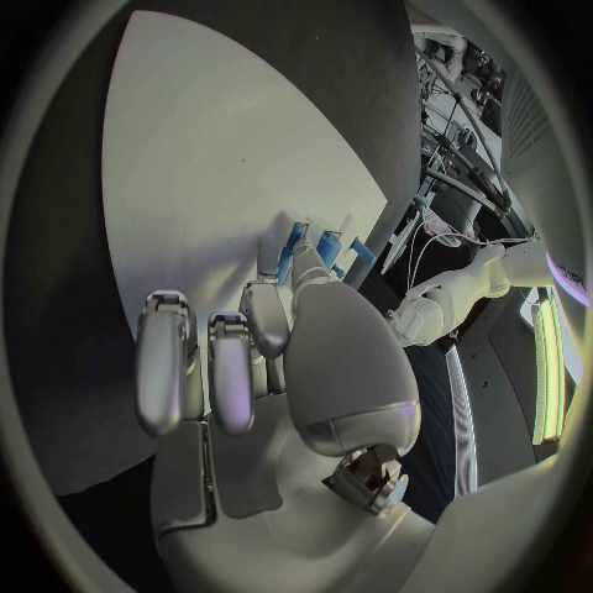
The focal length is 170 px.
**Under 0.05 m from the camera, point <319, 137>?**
no

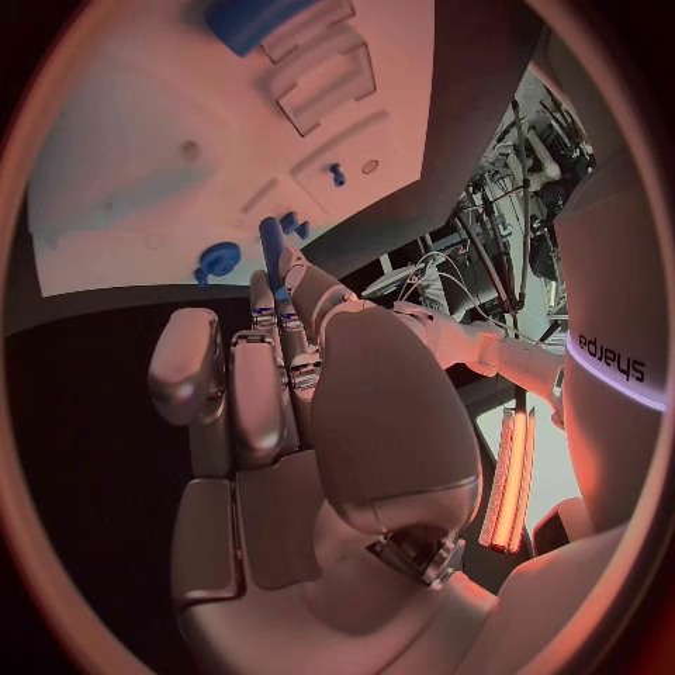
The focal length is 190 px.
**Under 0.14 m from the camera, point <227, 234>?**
no

